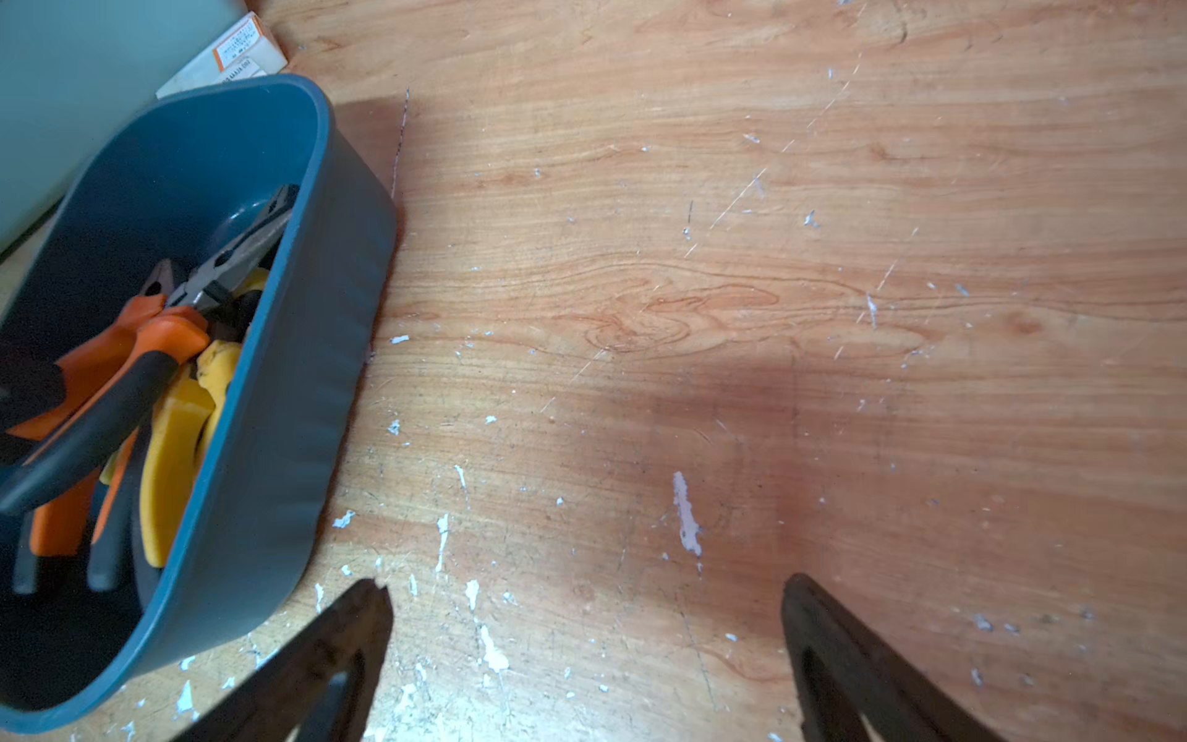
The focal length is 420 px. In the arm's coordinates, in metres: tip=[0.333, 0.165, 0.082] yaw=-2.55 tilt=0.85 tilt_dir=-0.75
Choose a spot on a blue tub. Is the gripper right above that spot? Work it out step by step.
Blue tub: pixel (170, 189)
Going straight down, the gripper lands at: (628, 574)
Error right in the image ~ -0.266 m
Error up in the image ~ 0.191 m
Image right, in the arm's axes = (cos(yaw), sin(yaw)) = (cos(-2.55), sin(-2.55)) = (-0.830, -0.558)
Image up, in the arm's axes = (-sin(yaw), cos(yaw)) = (0.558, -0.830)
Move = error right * image right + error up * image up = -0.266 * (-0.830, -0.558) + 0.191 * (0.558, -0.830) = (0.327, -0.010) m
New position = tip + move = (0.333, 0.165) + (0.327, -0.010) = (0.660, 0.155) m
Length of the move = sqrt(0.327**2 + (-0.010)**2) = 0.327 m
Lined up (within 0.02 m)? 0.327 >= 0.02, so no
